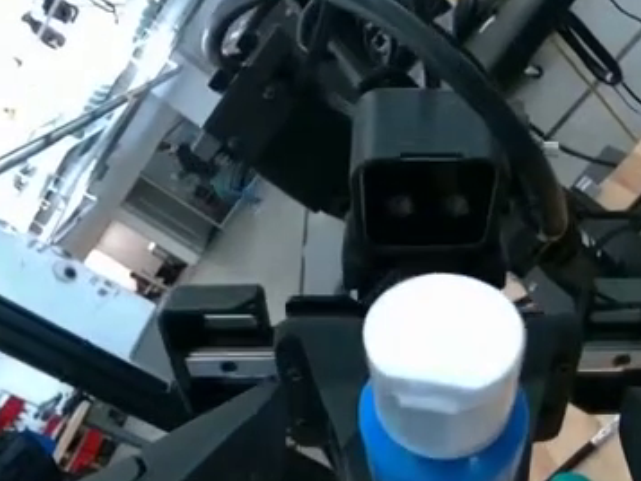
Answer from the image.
If this picture were rotated 90 degrees clockwise, which of the white cap at x=442, y=322 or the small blue bottle at x=442, y=397 would be further left?
A) the white cap B) the small blue bottle
=> B
With pixel columns counted from the left edge, is the white cap at x=442, y=322's column minus the centre column positive or negative?
A) positive B) negative
=> A
Which side of the image, left or right, is nearer to the white cap at x=442, y=322?
A) left B) right
=> B
